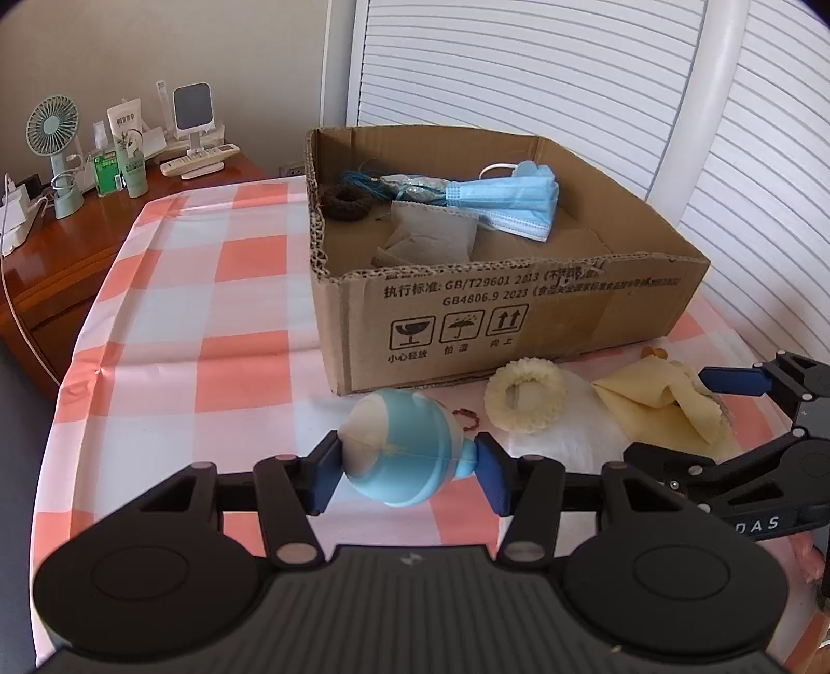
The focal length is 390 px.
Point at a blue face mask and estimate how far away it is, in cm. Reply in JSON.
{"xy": [517, 204], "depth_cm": 26.6}
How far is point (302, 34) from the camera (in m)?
0.637
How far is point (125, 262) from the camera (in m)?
0.254
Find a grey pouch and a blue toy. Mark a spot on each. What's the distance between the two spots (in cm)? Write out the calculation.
Grey pouch: pixel (430, 235), depth ≈ 24.1 cm
Blue toy: pixel (404, 445), depth ≈ 11.5 cm
Gap across the image ≈ 10.3 cm
Depth gap = 24.1 − 11.5 = 12.6 cm
Distance = √(gap across the image² + depth gap²) = √(10.3² + 12.6²) = 16.3 cm
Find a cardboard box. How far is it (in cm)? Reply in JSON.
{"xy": [615, 277], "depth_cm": 17.9}
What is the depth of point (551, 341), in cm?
20.3
